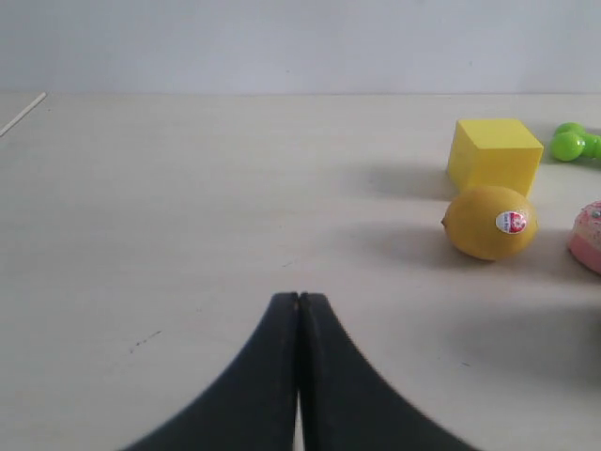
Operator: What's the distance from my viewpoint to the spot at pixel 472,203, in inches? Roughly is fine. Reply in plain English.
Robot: From the lens, the spot at pixel 472,203 is about 14 inches away.
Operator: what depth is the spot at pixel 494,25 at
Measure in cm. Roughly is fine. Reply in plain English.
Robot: In camera coordinates, the spot at pixel 494,25 has a depth of 62 centimetres.
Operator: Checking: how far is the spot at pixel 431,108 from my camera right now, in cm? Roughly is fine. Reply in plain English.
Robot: The distance from the camera to the spot at pixel 431,108 is 63 centimetres.
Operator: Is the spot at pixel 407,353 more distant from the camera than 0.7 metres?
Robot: no
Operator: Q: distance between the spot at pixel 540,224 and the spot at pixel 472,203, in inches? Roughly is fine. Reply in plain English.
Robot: The distance from the spot at pixel 540,224 to the spot at pixel 472,203 is 4 inches.
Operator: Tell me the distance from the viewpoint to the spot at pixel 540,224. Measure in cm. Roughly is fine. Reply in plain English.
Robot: From where the picture was taken, the spot at pixel 540,224 is about 41 centimetres away.
